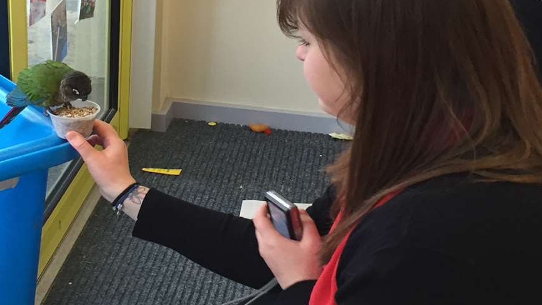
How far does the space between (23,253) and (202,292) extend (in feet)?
1.80

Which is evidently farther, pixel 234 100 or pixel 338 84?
pixel 234 100

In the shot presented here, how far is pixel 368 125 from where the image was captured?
2.39 ft

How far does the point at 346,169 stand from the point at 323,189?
1208 mm

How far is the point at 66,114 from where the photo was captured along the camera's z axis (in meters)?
0.99

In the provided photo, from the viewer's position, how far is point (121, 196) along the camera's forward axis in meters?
0.98

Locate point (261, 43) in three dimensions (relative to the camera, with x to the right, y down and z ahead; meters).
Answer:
(-0.03, -0.29, 2.20)

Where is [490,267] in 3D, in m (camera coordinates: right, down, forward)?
(0.16, 0.08, 0.64)

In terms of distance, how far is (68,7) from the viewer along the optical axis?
5.35ft

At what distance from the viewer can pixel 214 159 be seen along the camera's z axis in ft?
6.94

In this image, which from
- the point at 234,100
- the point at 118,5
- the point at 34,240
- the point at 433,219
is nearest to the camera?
the point at 433,219

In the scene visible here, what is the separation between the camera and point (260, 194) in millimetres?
1977

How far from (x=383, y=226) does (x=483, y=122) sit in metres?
0.12

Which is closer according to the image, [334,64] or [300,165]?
[334,64]

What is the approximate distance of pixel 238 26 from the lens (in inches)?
85.9

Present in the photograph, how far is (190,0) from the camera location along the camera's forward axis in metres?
2.16

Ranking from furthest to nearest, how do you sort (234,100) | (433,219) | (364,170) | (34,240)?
1. (234,100)
2. (34,240)
3. (364,170)
4. (433,219)

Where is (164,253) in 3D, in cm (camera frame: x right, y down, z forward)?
(-22, 21, 171)

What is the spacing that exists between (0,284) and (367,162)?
0.61 m

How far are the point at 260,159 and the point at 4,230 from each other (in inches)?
44.1

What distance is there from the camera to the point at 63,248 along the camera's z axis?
168 cm

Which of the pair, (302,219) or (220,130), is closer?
(302,219)

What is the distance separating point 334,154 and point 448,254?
156cm
